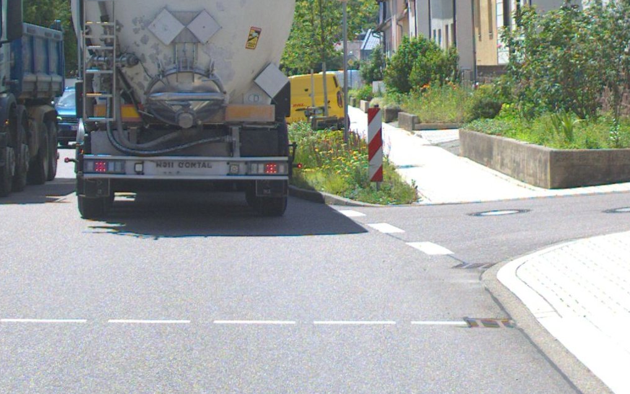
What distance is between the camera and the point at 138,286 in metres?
16.6

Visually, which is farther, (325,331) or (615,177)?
(615,177)

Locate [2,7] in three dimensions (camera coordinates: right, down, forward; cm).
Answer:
(-467, -281, 3164)

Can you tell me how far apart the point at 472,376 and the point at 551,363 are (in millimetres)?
696

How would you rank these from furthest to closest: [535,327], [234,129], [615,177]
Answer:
[615,177] → [234,129] → [535,327]

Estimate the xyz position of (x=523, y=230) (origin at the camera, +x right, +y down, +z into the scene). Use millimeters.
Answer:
(2169, 342, 22123)

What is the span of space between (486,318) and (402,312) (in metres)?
0.67

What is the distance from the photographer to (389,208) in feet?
88.2

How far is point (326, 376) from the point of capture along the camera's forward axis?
11537 mm

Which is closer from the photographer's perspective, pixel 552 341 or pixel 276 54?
pixel 552 341

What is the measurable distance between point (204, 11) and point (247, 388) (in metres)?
12.2

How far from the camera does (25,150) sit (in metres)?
31.2

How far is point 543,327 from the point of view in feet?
46.1

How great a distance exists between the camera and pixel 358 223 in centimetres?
2395

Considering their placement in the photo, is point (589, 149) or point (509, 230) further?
point (589, 149)

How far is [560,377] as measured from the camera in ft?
38.1

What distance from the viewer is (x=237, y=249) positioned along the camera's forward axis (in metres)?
20.3

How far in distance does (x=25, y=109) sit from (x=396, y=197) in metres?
6.15

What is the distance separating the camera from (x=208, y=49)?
22.9 m

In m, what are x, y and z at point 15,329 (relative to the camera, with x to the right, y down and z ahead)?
(-1.93, 0.85, 13.69)

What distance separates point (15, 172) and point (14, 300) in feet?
53.4

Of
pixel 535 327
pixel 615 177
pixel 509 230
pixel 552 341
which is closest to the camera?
pixel 552 341

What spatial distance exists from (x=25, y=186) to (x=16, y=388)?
68.4ft
